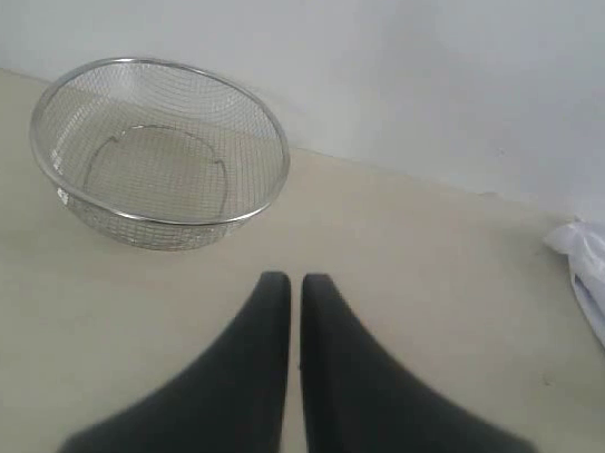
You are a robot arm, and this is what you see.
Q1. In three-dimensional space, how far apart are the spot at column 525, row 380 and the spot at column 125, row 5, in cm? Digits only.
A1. 52.1

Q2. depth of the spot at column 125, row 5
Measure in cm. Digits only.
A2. 56.3

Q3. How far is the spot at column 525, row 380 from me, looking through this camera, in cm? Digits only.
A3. 45.7

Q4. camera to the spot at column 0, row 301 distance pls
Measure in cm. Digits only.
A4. 36.2

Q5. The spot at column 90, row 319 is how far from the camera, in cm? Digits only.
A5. 37.2

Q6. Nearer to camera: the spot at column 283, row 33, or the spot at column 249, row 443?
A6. spot at column 249, row 443

